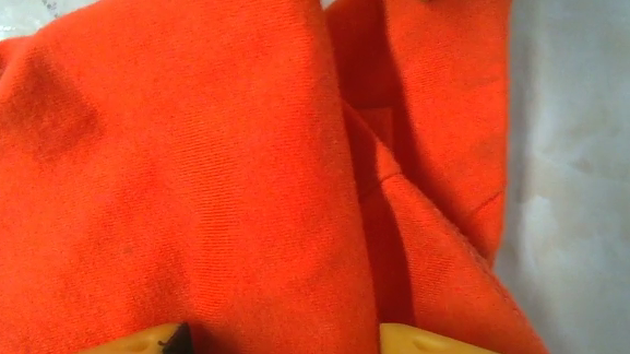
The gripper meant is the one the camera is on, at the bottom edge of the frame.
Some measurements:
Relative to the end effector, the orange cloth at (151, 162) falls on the left.
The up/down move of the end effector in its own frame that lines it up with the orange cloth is 3 centimetres up.
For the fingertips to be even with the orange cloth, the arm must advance 3 centimetres.
